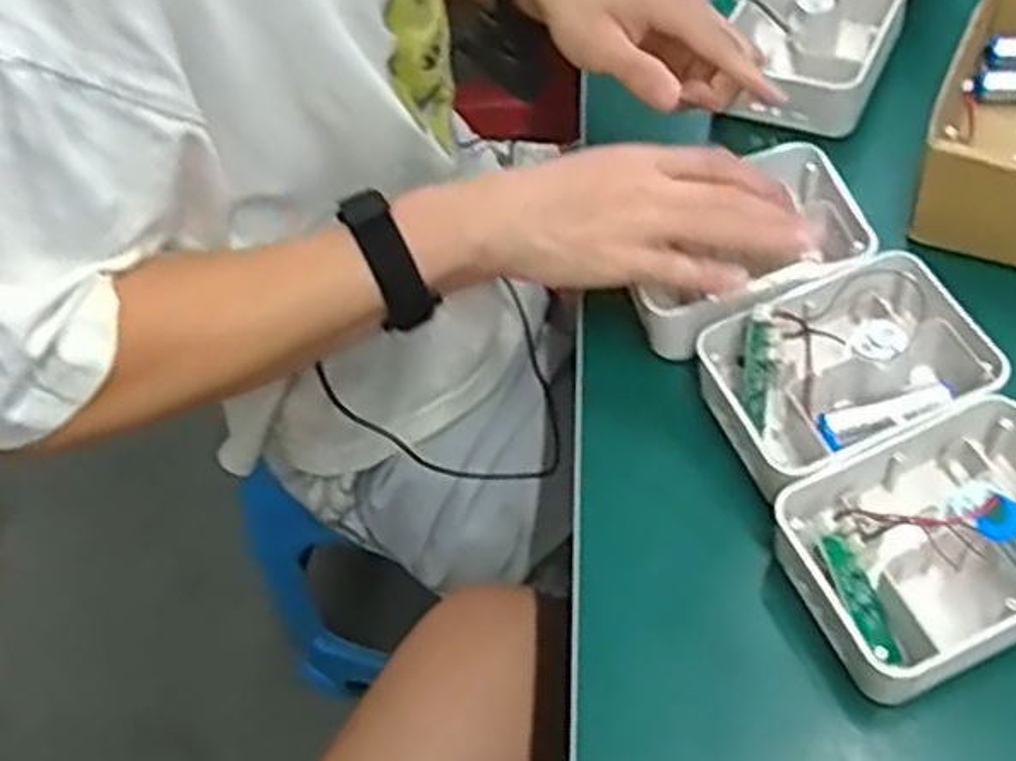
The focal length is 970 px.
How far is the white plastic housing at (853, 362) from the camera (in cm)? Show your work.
Opposite edges: (719, 428), (962, 307)
Actual span ≈ 13.8 cm
Apparent span = √((962 − 719)² + (428 − 307)²) = 271 px
Depth = focal length × actual span ÷ apparent span = 970 × 13.8 ÷ 271 = 49.4 cm
